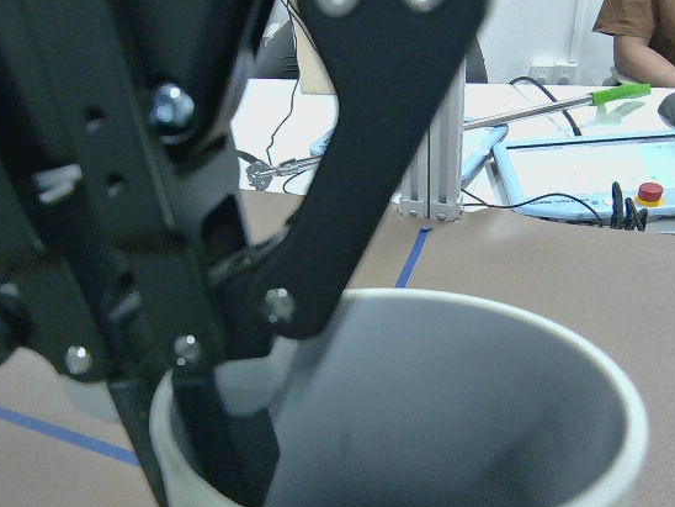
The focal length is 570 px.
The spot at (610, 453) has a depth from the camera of 4 inches.
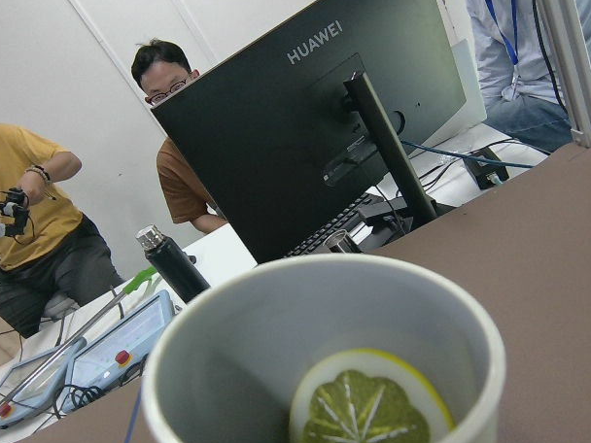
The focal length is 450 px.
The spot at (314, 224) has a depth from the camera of 31 inches.
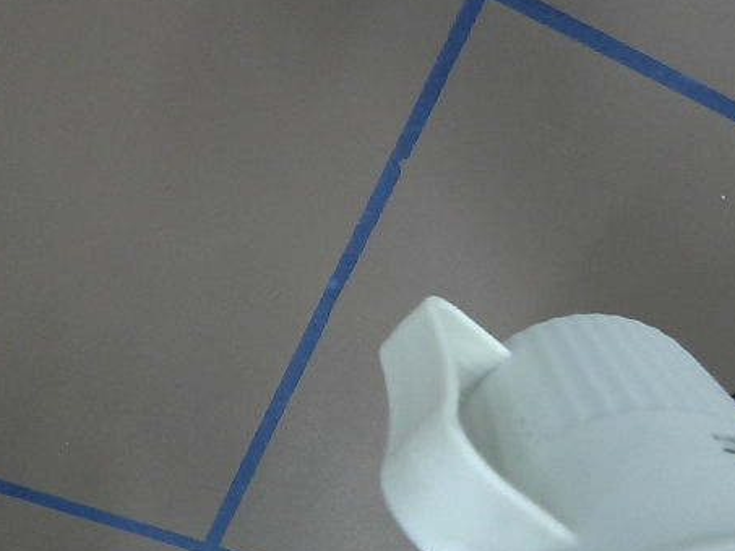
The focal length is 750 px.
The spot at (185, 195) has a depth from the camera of 17 inches.
